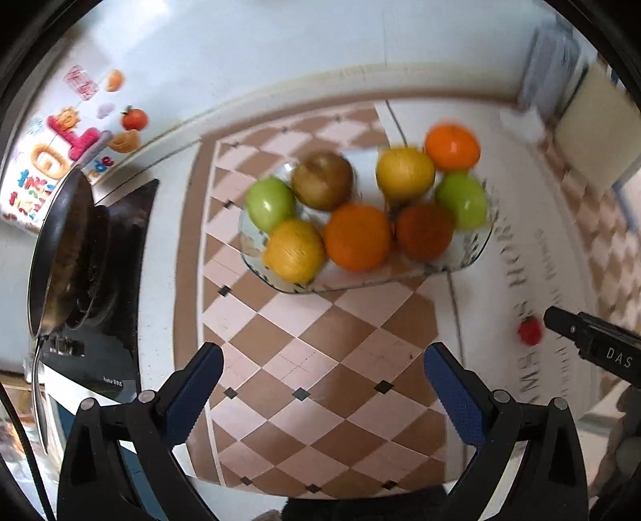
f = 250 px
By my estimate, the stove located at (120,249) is 14 inches from the camera.
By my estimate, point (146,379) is 11 inches from the camera.
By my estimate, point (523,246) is 9 inches from the camera.
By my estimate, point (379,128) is 12 inches from the camera.
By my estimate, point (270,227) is 10 inches from the camera.
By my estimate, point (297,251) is 8 inches from the camera.
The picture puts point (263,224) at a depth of 9 inches.
